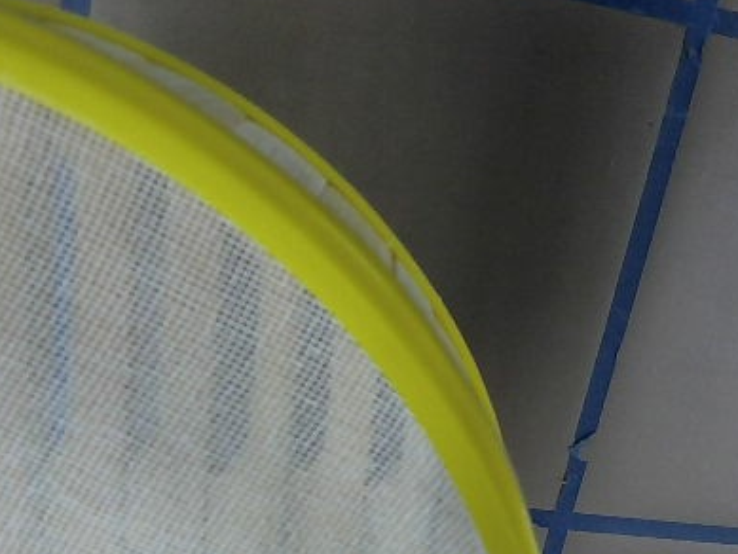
Prompt: In three-dimensional space, how far apart are pixel (x=76, y=302) and pixel (x=355, y=268)? (in inches)
Response: approx. 2.3 inches

Prompt: 3 inches: is pixel (x=2, y=107) farther than that from the camera?
Response: yes

Prompt: How far away from the viewer does pixel (x=355, y=268) sit? (in inches)
Response: approx. 4.6 inches

